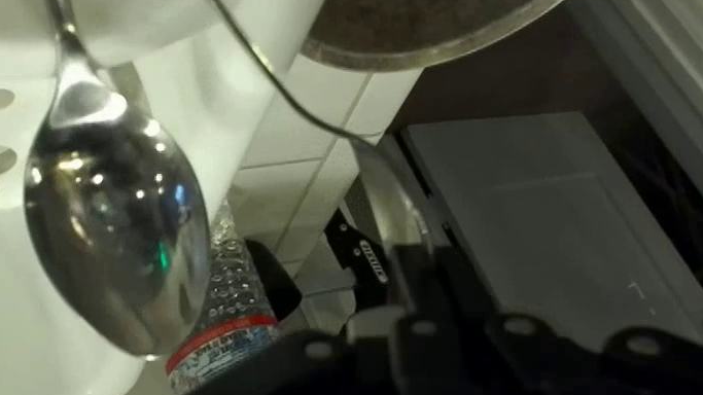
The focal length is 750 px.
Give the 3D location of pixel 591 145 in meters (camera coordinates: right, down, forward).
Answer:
(0.856, -0.187, 2.777)

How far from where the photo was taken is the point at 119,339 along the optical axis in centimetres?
16.3

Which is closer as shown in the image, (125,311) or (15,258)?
(125,311)

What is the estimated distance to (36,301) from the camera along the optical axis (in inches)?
13.83

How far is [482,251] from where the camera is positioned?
2.371 metres

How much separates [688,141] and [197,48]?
141.6 centimetres

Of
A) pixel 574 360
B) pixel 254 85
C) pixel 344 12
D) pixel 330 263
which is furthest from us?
pixel 330 263

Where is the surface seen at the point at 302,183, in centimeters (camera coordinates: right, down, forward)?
(-3.3, -0.9, 49.2)

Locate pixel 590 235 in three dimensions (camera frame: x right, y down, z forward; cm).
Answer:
(78.1, 12.4, 254.3)

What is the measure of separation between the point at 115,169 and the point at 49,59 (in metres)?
0.033

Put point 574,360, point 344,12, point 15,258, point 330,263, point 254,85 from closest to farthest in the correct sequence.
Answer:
point 574,360
point 254,85
point 344,12
point 15,258
point 330,263

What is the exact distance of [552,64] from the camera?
2.500 meters

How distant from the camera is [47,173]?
0.516ft

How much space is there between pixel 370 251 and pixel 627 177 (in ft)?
7.743

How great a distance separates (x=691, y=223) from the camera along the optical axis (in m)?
2.891

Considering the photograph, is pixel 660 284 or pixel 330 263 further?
pixel 660 284

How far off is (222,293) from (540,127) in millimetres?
2483

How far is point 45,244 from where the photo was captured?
0.160 m

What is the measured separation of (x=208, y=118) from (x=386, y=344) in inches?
3.85

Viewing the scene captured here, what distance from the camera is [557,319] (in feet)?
7.624

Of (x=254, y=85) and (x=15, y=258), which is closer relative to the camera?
(x=254, y=85)

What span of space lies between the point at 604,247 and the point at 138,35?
252.6 cm

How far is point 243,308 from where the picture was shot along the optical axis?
393 mm
